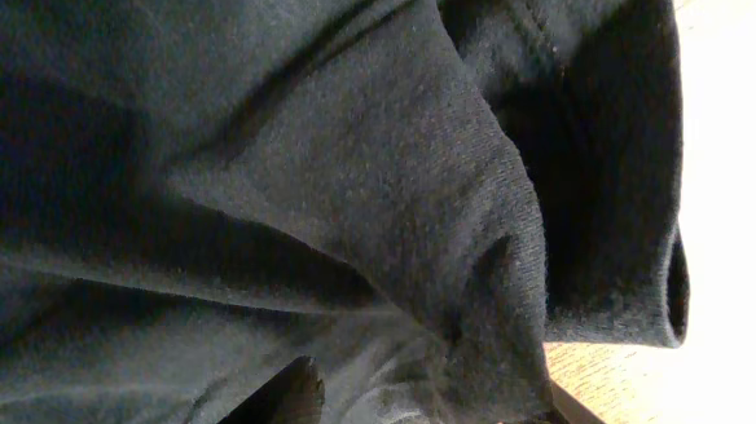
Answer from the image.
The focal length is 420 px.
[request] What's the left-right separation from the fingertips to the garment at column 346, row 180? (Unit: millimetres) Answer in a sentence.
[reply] The lateral offset of the garment at column 346, row 180 from the gripper fingertips is 16 millimetres to the left.
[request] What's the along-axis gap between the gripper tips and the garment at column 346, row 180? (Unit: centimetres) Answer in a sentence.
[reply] Counting only the direction the gripper points, the garment at column 346, row 180 is ahead of the jaw tips by 2.6 centimetres.
